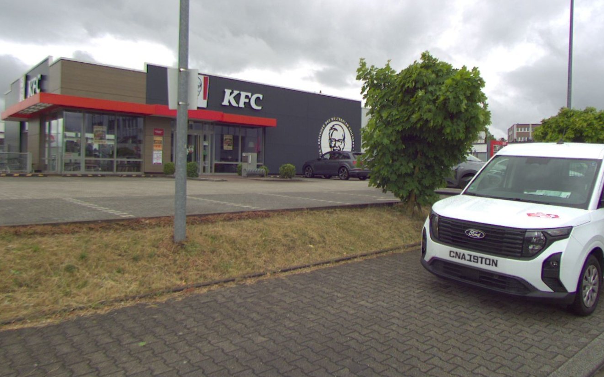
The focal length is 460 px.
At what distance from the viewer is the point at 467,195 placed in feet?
18.2

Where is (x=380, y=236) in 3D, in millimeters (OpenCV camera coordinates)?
(1345, 786, 7824)

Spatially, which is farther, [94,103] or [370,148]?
[94,103]

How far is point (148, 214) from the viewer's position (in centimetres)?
699

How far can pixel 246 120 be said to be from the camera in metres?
26.5

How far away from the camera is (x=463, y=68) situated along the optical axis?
7.94 m

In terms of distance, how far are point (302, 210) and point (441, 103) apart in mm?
2954

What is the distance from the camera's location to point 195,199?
989 cm

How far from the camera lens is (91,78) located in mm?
21657

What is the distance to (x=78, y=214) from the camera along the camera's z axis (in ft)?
22.1

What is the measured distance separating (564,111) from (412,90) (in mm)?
7903

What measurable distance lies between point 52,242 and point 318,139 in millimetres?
27288

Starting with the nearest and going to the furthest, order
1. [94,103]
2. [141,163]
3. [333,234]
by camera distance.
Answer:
[333,234]
[94,103]
[141,163]

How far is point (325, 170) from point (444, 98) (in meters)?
20.1

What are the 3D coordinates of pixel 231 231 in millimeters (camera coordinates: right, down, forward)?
(-984, 582, 6441)

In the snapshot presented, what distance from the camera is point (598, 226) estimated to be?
4.66 meters

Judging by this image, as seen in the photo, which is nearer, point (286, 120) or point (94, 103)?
point (94, 103)

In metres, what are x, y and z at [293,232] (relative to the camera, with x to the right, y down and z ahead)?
(-0.12, 0.64, 6.92)

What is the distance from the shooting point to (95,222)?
5664 millimetres

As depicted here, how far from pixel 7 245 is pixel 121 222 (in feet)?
4.31

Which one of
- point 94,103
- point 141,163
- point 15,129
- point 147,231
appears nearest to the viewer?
point 147,231

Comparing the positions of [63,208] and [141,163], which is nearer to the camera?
[63,208]

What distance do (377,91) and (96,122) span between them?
17.8 m
